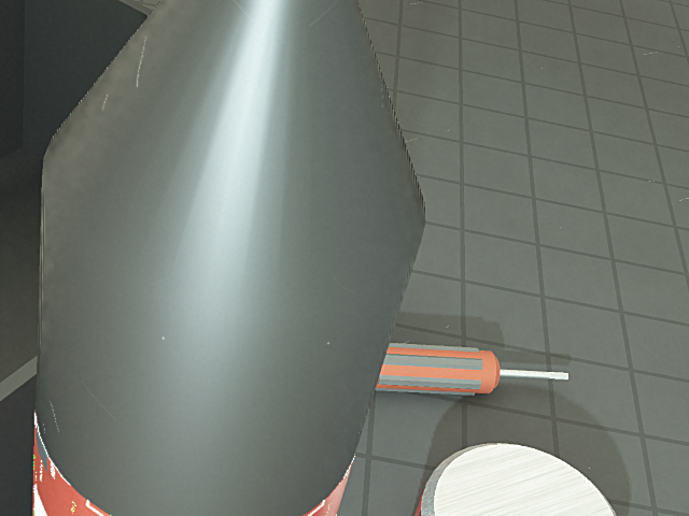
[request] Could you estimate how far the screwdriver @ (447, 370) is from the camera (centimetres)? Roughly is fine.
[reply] 54
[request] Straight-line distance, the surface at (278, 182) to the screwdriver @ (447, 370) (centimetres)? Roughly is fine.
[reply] 32
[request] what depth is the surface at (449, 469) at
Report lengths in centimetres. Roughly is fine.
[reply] 47
